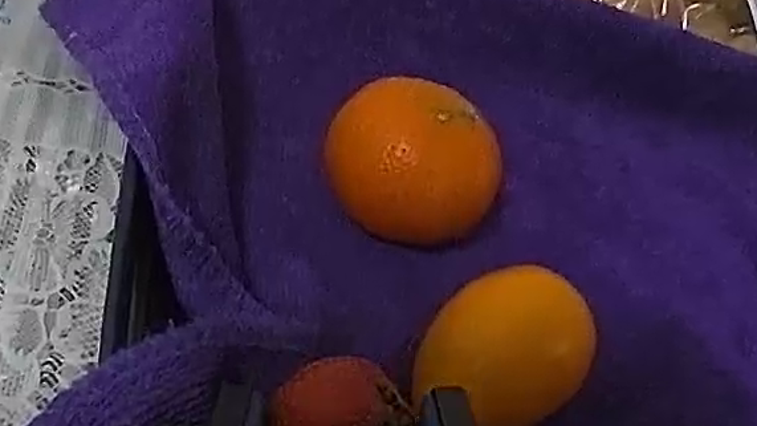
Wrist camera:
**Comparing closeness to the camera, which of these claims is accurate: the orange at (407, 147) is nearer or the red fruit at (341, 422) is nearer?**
The red fruit is nearer.

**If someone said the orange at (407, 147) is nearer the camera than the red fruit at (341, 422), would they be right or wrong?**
Wrong.

